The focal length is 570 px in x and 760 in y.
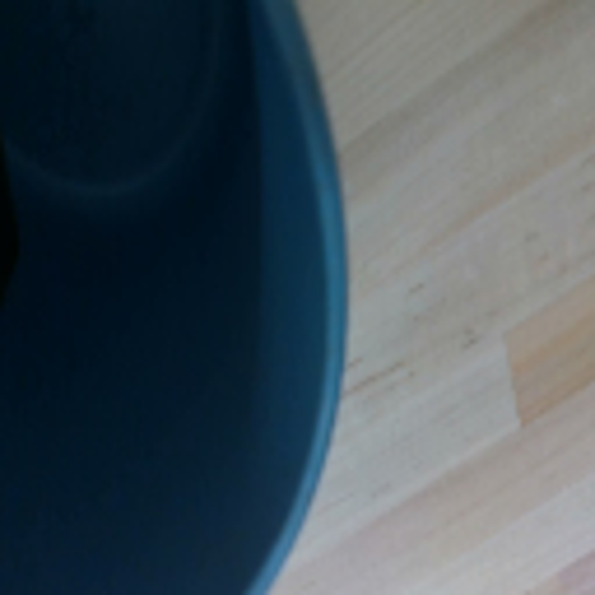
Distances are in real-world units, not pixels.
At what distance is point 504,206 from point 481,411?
0.192ft

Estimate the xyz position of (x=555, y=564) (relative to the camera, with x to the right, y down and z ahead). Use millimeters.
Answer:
(107, 84, 242)

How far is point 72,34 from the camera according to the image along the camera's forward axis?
13.6cm

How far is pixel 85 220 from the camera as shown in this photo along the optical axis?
0.15 metres

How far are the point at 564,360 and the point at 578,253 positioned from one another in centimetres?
3.2

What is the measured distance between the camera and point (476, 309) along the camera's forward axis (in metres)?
0.19

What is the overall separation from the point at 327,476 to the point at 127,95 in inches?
4.57

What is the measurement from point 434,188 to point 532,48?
0.04 meters

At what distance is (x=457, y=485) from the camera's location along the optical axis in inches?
8.40

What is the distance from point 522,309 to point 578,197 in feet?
0.10

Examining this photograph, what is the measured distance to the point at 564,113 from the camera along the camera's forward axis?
0.16 metres

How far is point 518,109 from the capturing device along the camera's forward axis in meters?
0.16

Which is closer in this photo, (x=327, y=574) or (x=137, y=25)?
(x=137, y=25)

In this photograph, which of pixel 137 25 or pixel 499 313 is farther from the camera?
pixel 499 313

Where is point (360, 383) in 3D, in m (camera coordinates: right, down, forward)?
(0.020, 0.022, 0.189)

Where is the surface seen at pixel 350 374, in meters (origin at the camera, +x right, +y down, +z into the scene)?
(0.017, 0.019, 0.188)

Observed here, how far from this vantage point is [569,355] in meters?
0.20

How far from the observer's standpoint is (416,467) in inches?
8.13

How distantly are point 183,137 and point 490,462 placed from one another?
0.464ft

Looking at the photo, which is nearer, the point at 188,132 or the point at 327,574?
the point at 188,132

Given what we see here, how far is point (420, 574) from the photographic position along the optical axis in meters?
0.23
